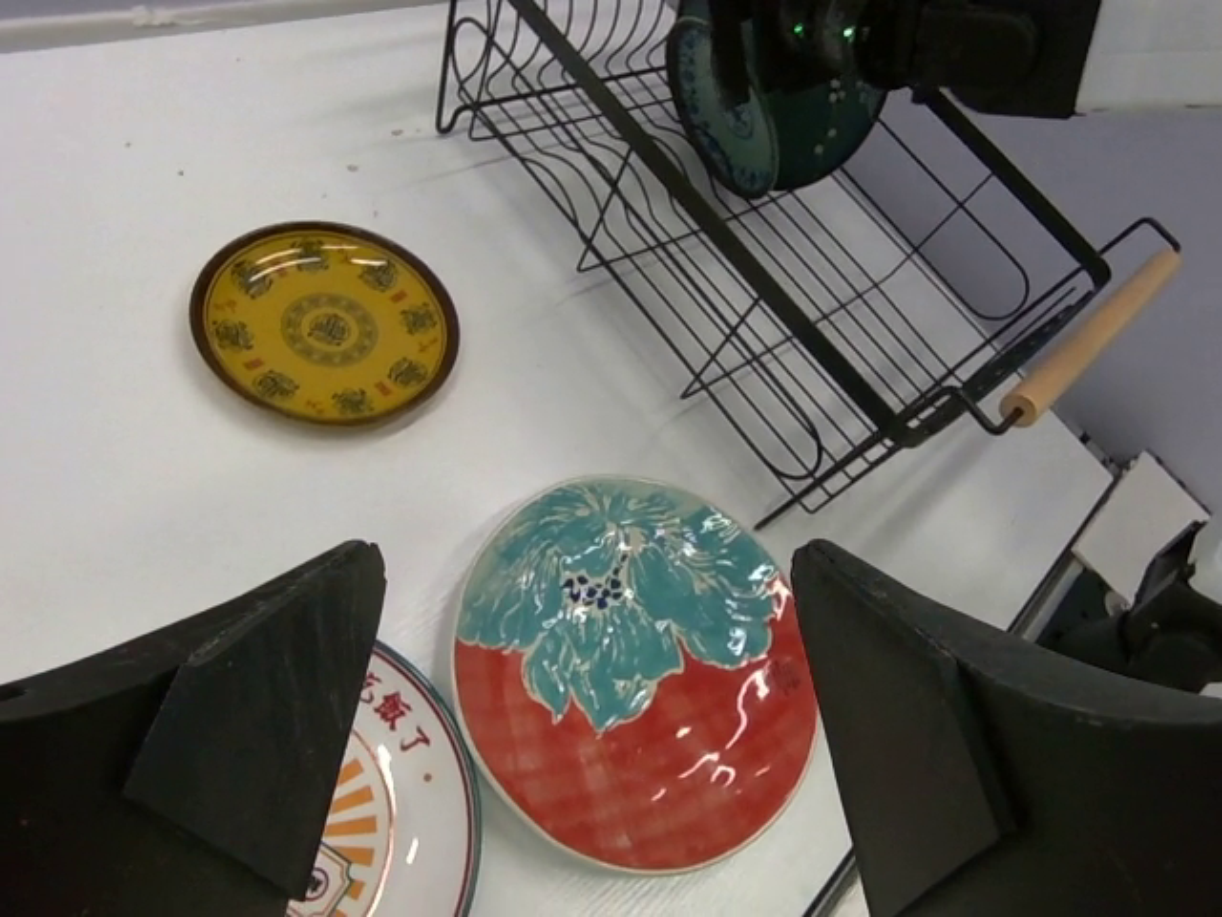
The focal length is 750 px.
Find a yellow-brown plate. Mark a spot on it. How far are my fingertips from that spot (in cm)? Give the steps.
Where the fingertips would meet: at (587, 550), depth ≈ 14.9 cm
Yellow-brown plate: at (329, 325), depth ≈ 45.1 cm
Ahead = object depth − fingertip depth = 45.1 − 14.9 = 30.2 cm
Right of the fingertips ≈ -16.8 cm
Down from the fingertips ≈ -10.3 cm
Straight-line distance = √(ahead² + right² + down²) = √(30.2² + (-16.8)² + (-10.3)²) = 36.1 cm
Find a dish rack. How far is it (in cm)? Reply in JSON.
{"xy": [837, 363], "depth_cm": 38.7}
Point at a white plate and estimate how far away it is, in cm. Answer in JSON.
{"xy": [401, 839], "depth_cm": 33.7}
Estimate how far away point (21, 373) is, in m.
0.375
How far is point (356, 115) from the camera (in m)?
0.547
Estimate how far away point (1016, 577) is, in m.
0.579
